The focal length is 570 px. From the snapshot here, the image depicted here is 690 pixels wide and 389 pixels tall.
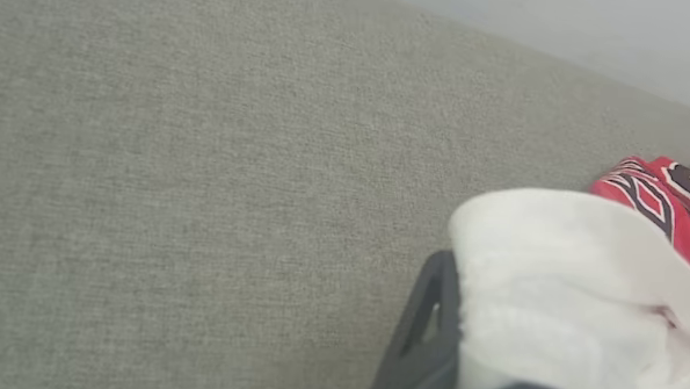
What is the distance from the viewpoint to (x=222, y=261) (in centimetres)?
20.8

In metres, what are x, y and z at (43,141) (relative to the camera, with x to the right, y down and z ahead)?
(-0.098, -0.017, 0.218)

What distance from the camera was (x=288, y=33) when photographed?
0.988 ft

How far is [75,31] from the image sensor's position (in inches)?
10.02

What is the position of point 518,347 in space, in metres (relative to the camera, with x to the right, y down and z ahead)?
(0.024, 0.022, 0.078)

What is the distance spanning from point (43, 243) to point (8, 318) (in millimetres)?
25

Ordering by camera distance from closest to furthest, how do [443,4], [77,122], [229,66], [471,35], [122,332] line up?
[122,332], [77,122], [229,66], [471,35], [443,4]

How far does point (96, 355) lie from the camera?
179 millimetres

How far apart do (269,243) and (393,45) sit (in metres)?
0.157

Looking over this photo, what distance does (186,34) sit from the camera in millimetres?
275

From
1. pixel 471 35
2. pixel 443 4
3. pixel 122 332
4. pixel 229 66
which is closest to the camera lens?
pixel 122 332

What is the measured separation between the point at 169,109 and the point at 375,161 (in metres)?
0.083

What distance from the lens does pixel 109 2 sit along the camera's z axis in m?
0.272

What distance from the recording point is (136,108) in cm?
23.8

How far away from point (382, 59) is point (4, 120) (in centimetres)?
16.9

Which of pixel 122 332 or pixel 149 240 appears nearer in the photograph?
pixel 122 332

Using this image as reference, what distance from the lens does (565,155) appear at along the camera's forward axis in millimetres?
314

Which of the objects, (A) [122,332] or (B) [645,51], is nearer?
(A) [122,332]

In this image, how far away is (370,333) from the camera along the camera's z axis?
0.207 meters

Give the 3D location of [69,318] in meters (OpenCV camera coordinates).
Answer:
(-0.078, 0.036, 0.183)

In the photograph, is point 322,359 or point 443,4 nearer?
point 322,359

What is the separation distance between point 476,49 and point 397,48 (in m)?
0.062

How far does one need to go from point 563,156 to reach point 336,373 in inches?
7.60
